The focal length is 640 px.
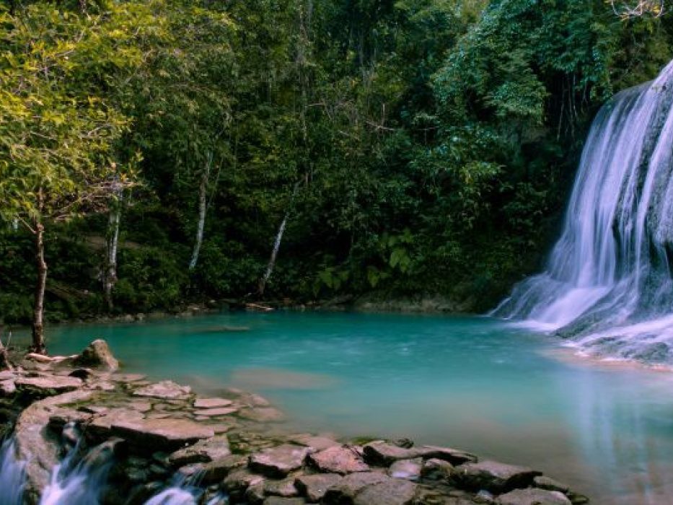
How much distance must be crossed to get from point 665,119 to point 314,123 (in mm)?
8149

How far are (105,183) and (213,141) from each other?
6.99 meters

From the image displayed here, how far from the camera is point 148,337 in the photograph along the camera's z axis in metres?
11.5

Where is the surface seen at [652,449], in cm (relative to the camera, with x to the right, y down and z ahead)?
(261, 163, 534)

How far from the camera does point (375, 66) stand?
19.5 m

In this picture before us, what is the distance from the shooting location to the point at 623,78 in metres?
15.6

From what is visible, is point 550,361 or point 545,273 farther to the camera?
point 545,273

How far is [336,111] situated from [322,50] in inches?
196

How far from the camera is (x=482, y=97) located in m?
16.4

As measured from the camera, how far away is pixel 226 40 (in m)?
14.2

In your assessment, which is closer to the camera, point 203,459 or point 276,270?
point 203,459

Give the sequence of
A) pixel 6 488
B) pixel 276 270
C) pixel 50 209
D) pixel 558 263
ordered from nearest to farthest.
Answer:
pixel 6 488
pixel 50 209
pixel 558 263
pixel 276 270

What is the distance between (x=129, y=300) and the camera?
14513 mm

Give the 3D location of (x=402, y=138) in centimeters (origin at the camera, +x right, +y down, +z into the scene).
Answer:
(177, -306, 1732)

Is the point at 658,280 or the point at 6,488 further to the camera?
the point at 658,280

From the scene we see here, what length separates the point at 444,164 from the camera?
15.9m

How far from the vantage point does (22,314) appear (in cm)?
1264

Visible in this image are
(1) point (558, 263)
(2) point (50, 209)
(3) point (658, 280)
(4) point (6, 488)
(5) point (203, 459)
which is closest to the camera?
(5) point (203, 459)

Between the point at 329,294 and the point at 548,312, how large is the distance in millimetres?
5938

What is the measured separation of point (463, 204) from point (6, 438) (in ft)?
38.6

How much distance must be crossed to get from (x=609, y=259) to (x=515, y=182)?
3796 millimetres

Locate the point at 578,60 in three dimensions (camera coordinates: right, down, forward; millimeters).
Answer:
(5637, -4486, 15038)

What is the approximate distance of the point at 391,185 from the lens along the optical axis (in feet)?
54.9
